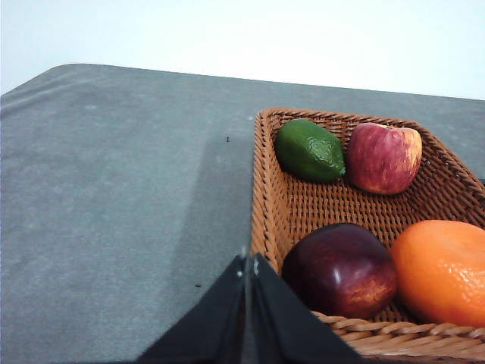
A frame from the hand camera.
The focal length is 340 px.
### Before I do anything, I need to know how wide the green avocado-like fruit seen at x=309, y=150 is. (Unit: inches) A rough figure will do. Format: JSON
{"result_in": 2}

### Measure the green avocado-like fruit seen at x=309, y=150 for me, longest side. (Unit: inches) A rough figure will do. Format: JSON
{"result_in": 3}

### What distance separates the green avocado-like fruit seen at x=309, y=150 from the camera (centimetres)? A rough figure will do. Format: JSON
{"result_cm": 35}

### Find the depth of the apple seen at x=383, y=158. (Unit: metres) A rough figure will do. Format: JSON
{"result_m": 0.32}

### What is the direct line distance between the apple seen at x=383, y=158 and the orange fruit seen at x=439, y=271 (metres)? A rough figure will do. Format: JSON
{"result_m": 0.14}

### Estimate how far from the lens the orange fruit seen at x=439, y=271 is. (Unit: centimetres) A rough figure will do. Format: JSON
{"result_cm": 20}

